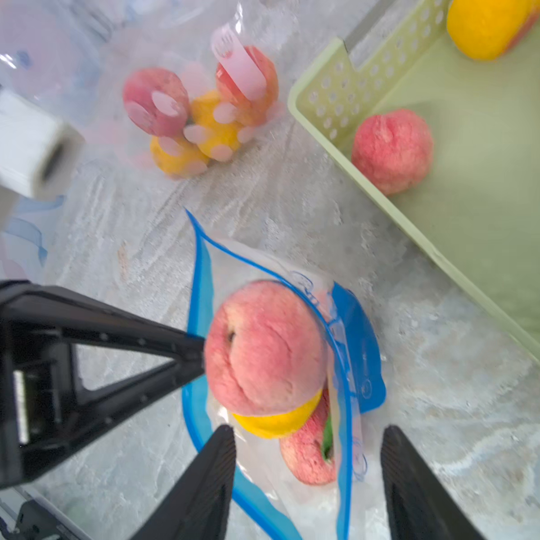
Q: In an image editor, if I drag the gripper horizontally until it overlaps the pink peach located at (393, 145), which direction, right or left, do I drag?
A: right
Q: Would pushing the pink peach toward the gripper mean moving it leftward in the camera's view?
A: yes
